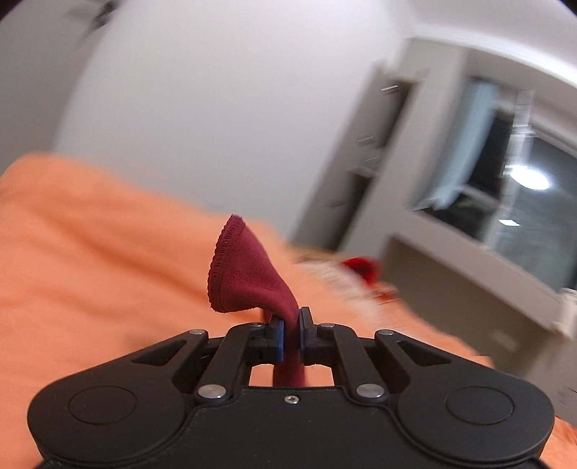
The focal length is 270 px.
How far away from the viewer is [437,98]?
1.57 m

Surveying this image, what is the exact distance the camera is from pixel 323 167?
184.8cm

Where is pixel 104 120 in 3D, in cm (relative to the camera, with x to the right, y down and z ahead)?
(-82.9, -56.6, 86.4)

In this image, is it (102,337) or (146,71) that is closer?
(102,337)

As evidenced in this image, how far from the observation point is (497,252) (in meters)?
1.87

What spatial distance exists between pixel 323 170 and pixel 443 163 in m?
1.04

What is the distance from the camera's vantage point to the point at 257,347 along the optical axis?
97 mm

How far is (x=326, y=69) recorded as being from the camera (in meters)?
1.44

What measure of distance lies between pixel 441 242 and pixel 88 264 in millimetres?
1754

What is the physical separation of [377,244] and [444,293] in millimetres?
741

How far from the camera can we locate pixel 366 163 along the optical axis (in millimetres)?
2074

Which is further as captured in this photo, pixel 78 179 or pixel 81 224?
pixel 78 179

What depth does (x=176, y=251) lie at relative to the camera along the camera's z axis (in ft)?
1.14

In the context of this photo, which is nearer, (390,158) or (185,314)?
(185,314)

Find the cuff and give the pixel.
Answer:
[238,271]

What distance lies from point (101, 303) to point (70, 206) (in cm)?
18.3

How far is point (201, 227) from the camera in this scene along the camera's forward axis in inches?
16.92

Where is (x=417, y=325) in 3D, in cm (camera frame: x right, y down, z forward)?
(50.6, 31.0, 98.0)
